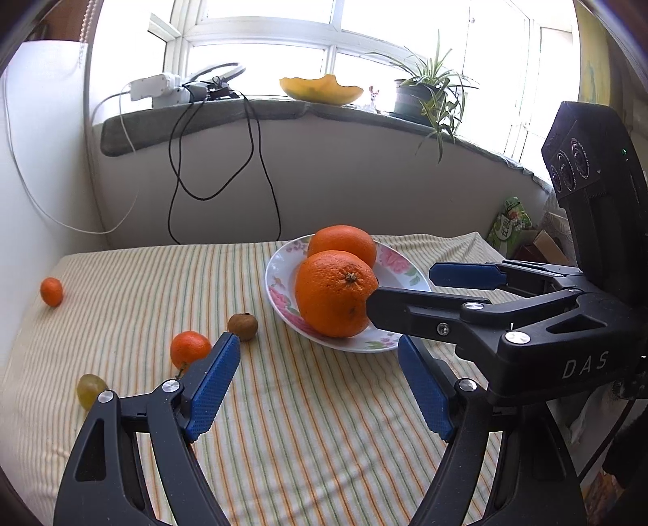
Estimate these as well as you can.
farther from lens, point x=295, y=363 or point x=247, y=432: Point x=295, y=363
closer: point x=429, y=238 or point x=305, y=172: Point x=429, y=238
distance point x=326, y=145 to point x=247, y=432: 19.0 inches
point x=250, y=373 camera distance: 7.5 inches
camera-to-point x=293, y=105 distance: 15.2 inches
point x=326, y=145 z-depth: 17.9 inches
